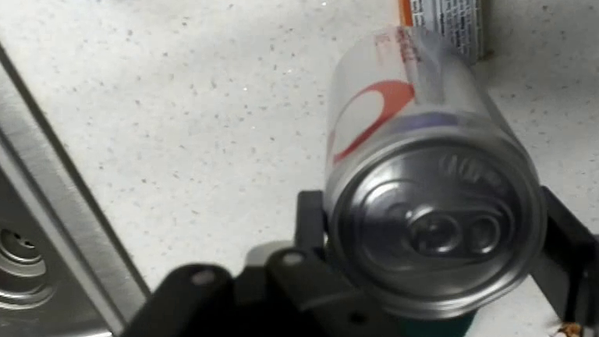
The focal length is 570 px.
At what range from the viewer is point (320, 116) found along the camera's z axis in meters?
0.33

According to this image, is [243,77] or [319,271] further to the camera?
[243,77]

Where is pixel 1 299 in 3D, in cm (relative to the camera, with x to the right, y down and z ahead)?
(-22.6, 9.9, 44.1)

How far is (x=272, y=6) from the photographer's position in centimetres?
30.2

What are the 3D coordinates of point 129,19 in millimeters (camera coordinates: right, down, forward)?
(-92, -81, 314)

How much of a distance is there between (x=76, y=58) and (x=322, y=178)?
0.516ft

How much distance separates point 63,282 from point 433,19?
318 mm

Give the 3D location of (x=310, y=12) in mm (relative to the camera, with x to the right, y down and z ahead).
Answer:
(6, -83, 301)

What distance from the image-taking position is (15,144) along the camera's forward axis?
0.36 meters

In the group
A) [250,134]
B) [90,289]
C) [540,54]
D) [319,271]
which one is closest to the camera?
[319,271]

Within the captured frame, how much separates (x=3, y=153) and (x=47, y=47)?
0.08 m

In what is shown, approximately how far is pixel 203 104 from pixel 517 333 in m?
0.27

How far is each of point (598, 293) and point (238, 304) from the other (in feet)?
0.23

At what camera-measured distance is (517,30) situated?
11.66 inches

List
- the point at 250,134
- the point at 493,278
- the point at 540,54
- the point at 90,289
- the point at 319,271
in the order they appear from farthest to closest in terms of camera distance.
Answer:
the point at 90,289 > the point at 250,134 > the point at 540,54 > the point at 493,278 > the point at 319,271

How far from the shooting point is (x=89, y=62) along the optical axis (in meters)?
0.33

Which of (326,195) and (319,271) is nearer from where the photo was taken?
(319,271)

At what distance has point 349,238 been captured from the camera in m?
0.15

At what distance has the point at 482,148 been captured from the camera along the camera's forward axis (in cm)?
13.7

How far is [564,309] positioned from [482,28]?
19.5cm

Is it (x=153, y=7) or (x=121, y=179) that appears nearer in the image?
(x=153, y=7)

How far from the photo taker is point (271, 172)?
1.152ft

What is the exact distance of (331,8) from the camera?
29.9cm
